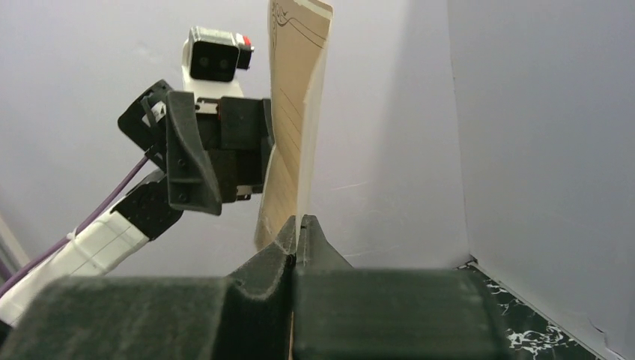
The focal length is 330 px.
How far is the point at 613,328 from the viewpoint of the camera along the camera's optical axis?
0.587 metres

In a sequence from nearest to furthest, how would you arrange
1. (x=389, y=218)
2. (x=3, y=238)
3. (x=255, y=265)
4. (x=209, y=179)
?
(x=255, y=265) → (x=209, y=179) → (x=3, y=238) → (x=389, y=218)

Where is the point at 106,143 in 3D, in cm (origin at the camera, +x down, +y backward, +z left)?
(-7.9, -64.1, 42.1)

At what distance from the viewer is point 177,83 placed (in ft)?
2.116

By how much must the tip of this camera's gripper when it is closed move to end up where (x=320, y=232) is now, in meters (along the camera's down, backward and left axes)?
(0.000, 0.033, -0.009)

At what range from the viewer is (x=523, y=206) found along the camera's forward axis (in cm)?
71.3

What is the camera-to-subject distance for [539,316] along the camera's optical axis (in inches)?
27.98

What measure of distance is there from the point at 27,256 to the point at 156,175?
52.6cm

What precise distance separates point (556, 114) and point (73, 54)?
0.885m

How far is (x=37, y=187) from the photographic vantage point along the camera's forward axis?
2.060 ft

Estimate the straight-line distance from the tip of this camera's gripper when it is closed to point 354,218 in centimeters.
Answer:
69.1

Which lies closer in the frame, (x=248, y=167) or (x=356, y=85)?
(x=248, y=167)

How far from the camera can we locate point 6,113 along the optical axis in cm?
58.3

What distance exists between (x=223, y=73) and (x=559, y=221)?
678mm

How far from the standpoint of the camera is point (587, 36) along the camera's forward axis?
499 millimetres

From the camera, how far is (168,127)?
25.9cm

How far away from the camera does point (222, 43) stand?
292 millimetres

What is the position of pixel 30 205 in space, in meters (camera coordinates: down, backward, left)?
(0.044, -0.633, 0.568)

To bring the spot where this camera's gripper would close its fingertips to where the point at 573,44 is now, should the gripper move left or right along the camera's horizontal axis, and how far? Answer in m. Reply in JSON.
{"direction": "right", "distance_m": 0.423}

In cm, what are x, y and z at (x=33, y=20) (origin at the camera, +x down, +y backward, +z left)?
(-28.2, -55.8, 49.4)

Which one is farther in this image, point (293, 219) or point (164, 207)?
point (164, 207)

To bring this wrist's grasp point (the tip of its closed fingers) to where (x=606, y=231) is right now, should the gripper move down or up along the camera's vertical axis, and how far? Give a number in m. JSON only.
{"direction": "down", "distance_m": 0.065}

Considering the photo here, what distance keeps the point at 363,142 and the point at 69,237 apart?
1.939 feet

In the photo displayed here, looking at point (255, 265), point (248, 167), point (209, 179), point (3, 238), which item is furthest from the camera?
point (3, 238)

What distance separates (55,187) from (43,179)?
0.025 metres

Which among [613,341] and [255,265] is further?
[613,341]

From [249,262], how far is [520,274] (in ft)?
2.889
